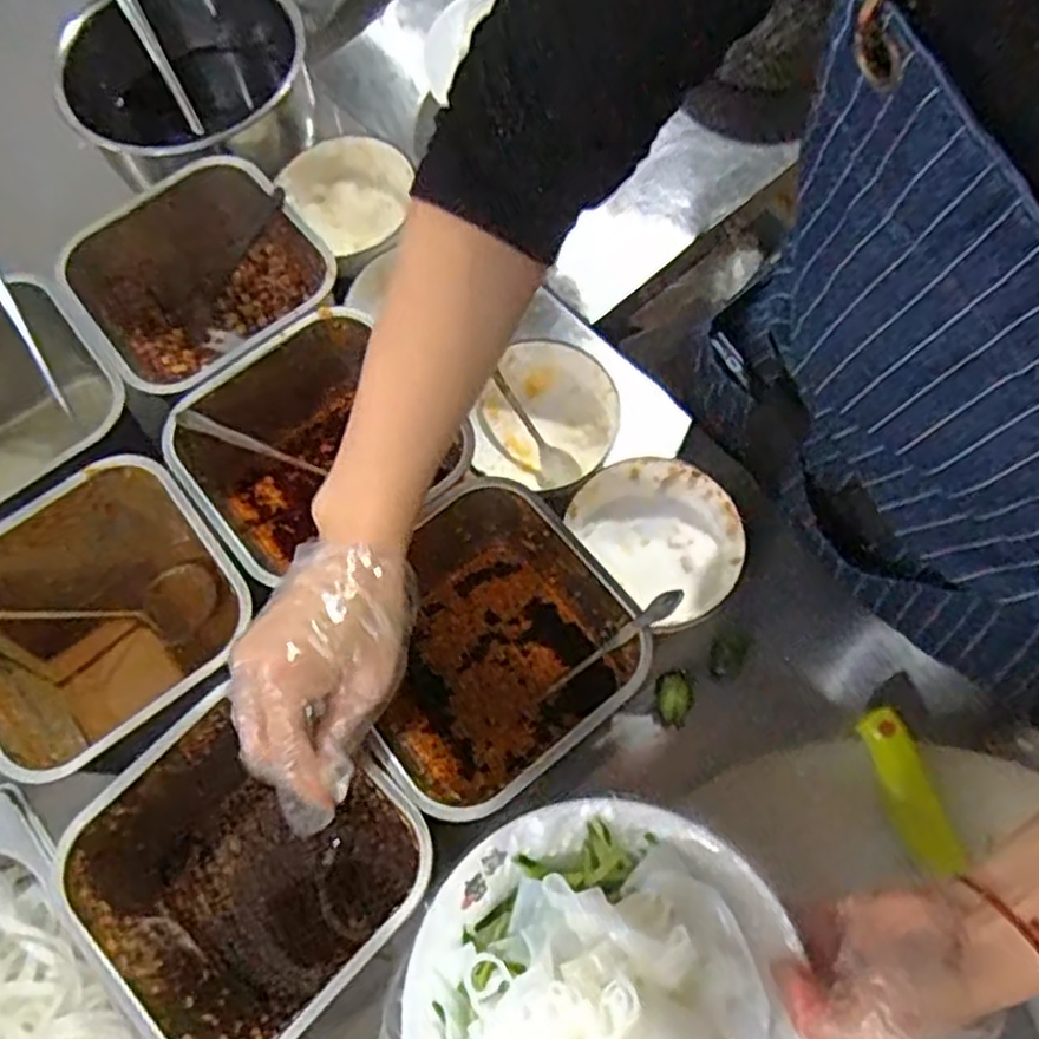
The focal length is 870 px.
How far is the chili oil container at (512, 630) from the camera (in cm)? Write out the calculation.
Opposite edges: (378, 757), (597, 561)
True size ~ 17.5 cm
Size in the image = sqrt((597 - 378)**2 + (757 - 561)**2) = 294 px
Distance = focal length * true size / size in the image = 870 * 17.5 / 294 = 51.8 cm
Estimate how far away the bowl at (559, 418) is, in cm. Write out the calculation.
Opposite edges: (546, 339), (546, 492)
True size ~ 11.0 cm
Size in the image = 492 - 339 = 153 px
Distance = focal length * true size / size in the image = 870 * 11.0 / 153 = 62.5 cm
